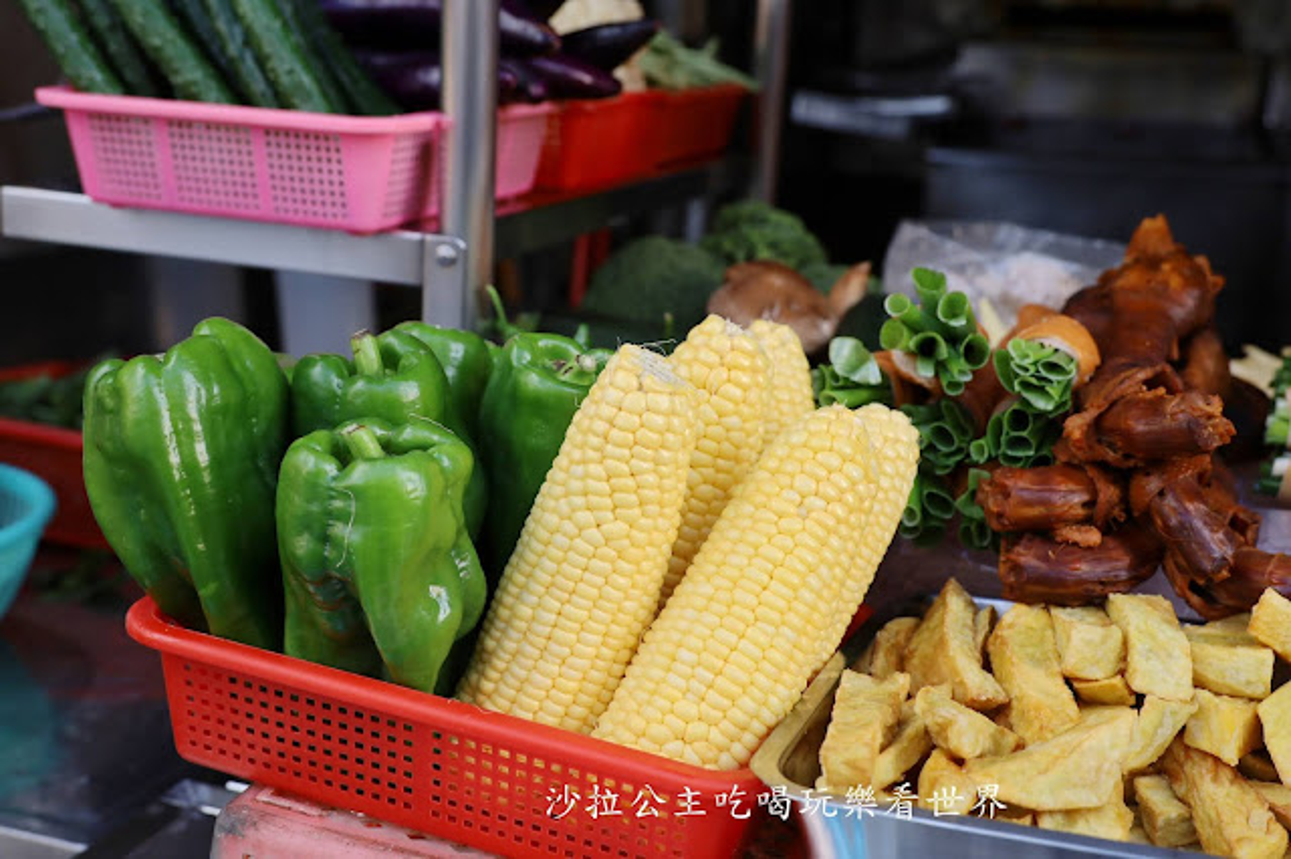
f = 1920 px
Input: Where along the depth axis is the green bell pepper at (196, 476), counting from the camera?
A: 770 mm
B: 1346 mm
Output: A: 770 mm
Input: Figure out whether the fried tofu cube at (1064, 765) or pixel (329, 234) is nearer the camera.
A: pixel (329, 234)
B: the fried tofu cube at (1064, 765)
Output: B: the fried tofu cube at (1064, 765)
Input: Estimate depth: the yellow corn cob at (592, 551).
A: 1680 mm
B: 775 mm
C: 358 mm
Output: B: 775 mm
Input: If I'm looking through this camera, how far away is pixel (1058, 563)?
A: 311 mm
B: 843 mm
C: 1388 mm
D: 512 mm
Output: B: 843 mm
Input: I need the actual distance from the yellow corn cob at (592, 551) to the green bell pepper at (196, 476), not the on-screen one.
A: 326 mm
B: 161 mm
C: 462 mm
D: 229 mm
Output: B: 161 mm
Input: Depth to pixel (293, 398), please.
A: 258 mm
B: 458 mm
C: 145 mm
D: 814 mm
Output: D: 814 mm
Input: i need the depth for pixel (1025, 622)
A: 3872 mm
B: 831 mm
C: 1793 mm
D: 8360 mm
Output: B: 831 mm
